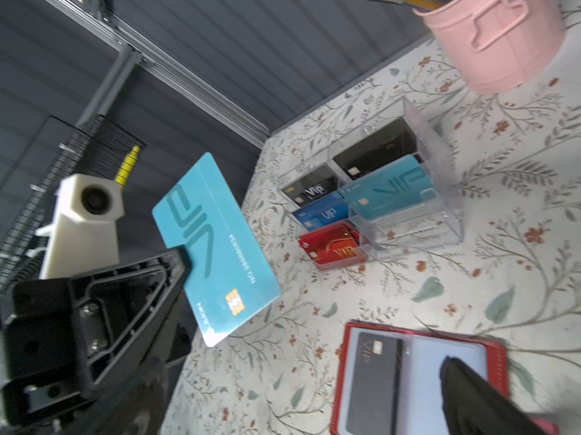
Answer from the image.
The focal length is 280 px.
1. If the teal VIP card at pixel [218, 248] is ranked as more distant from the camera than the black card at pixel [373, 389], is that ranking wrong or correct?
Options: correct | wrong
wrong
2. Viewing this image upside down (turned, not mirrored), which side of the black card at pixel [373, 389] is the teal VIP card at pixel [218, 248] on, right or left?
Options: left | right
right
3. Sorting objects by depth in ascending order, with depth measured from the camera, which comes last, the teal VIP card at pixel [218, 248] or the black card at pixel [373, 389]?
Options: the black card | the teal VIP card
the black card
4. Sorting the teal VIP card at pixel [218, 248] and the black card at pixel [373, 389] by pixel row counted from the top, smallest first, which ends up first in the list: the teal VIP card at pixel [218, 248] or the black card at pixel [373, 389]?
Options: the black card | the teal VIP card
the teal VIP card
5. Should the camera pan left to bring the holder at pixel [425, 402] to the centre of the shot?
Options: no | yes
no
